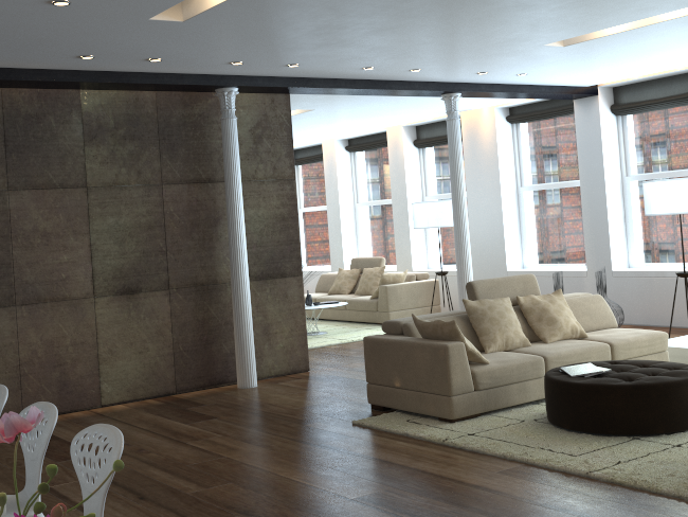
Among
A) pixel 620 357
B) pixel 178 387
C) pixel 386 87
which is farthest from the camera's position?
pixel 386 87

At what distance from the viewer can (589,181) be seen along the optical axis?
12.2m

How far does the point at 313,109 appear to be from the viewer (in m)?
12.0

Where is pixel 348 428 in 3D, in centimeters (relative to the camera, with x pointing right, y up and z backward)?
(3, -125, -701)

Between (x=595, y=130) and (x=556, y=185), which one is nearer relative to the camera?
(x=595, y=130)

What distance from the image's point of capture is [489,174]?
13.6m

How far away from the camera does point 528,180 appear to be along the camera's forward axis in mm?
13522

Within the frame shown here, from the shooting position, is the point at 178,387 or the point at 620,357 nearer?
the point at 620,357

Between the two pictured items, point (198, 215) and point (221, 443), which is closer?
point (221, 443)

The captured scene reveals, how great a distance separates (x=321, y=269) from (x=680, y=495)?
42.2 feet

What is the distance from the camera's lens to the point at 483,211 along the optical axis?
13774 mm

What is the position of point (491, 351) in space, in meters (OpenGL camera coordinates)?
(1.17, -0.73, -7.64)

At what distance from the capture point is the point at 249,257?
9.42 m

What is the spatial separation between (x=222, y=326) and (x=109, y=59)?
2.93 metres

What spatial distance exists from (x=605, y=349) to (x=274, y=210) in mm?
3551

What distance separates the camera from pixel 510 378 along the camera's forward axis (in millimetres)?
7213

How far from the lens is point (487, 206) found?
13.7 m

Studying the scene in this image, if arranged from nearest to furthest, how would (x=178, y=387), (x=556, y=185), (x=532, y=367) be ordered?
(x=532, y=367) < (x=178, y=387) < (x=556, y=185)

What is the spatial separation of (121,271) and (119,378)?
98 cm

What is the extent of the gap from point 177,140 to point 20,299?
212cm

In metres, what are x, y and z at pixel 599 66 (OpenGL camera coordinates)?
(2.74, 2.07, -10.18)

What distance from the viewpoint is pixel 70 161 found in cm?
832

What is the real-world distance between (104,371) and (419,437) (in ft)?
10.9
